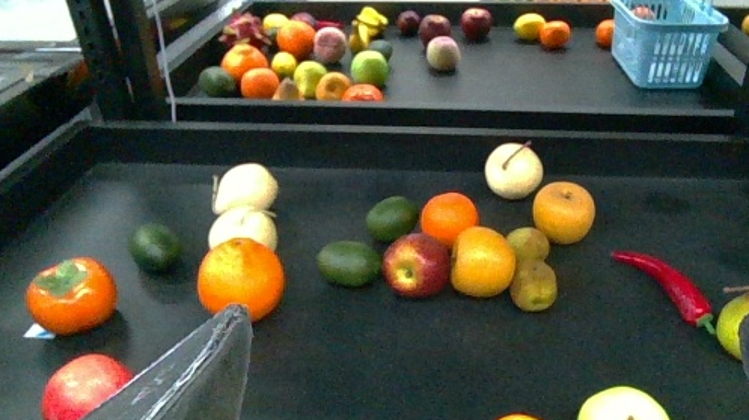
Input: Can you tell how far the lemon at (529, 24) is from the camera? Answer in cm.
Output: Its depth is about 158.3 cm.
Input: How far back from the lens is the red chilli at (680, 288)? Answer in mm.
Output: The camera is 715 mm from the red chilli at (680, 288).
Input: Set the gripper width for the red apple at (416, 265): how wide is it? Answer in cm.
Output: Approximately 8.0 cm.
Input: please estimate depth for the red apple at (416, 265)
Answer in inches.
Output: The red apple at (416, 265) sits about 27.9 in away.
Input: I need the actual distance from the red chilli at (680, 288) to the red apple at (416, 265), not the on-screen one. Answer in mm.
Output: Approximately 316 mm.
